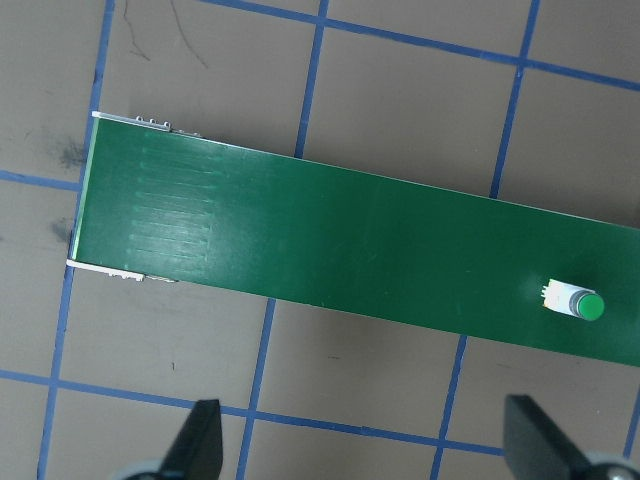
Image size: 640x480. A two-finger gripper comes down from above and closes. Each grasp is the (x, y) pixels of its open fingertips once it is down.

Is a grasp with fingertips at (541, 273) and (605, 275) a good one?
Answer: No

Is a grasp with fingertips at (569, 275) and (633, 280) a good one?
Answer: No

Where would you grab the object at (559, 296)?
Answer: [[562, 322], [580, 276]]

